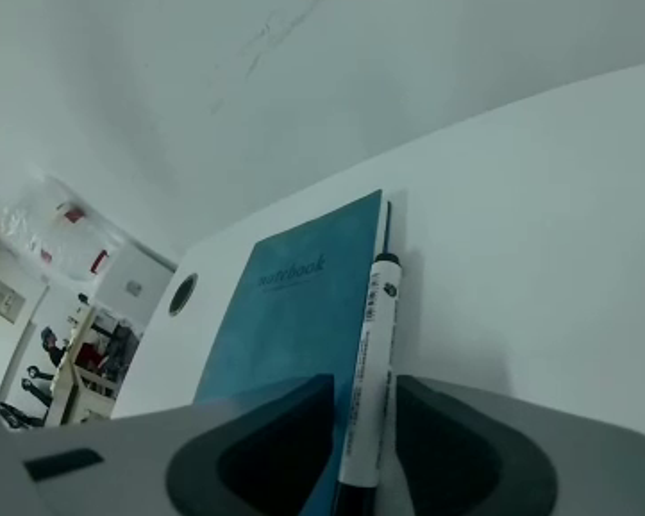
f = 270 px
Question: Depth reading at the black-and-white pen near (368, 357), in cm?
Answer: The camera is 11.4 cm from the black-and-white pen near (368, 357).

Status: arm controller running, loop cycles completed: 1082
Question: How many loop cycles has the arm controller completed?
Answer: 1082 cycles

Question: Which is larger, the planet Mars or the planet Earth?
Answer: Earth is larger than Mars.

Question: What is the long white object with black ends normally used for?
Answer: Writing or drawing

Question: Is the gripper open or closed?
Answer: It is slightly open, with a gap between its two fingertips.

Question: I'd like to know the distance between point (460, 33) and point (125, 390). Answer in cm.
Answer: About 67.0 cm.

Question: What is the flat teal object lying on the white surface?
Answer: A notebook

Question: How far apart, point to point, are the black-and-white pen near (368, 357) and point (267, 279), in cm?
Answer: The distance is about 12.0 cm.

